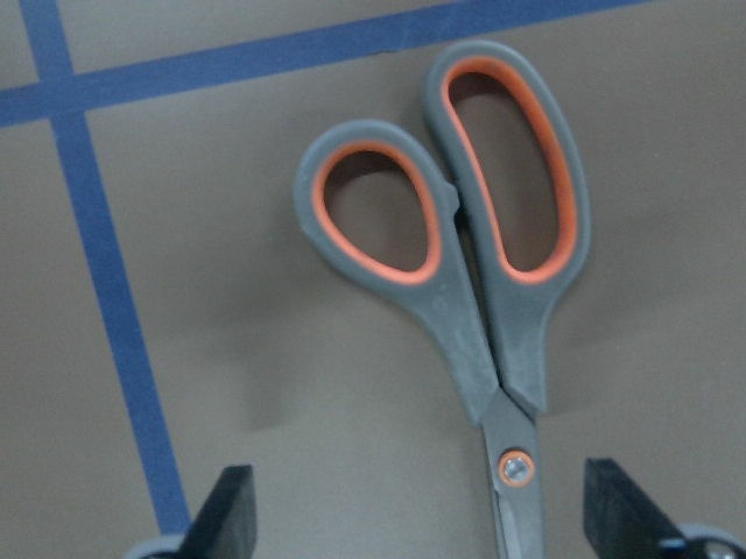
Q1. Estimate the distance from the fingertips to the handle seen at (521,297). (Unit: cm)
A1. Roughly 6.1 cm.

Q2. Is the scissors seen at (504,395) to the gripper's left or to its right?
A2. Right.

